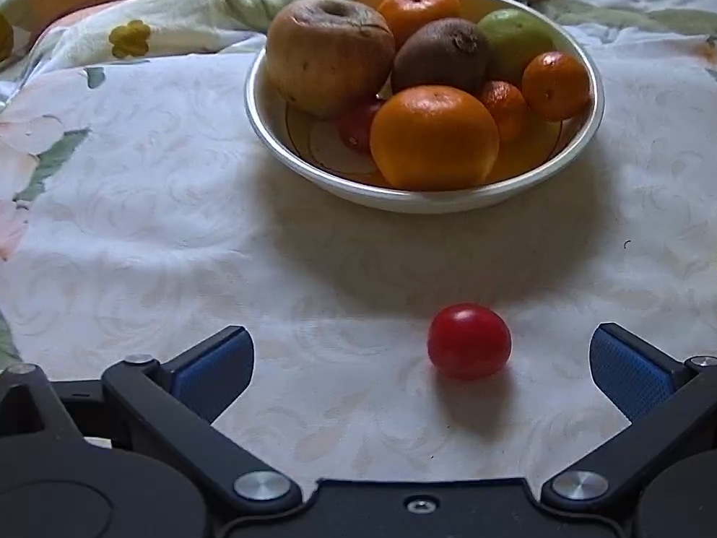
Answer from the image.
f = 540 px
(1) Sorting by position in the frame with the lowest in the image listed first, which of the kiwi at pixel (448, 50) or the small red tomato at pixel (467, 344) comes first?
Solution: the small red tomato
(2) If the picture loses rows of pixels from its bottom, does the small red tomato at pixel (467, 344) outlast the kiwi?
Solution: no
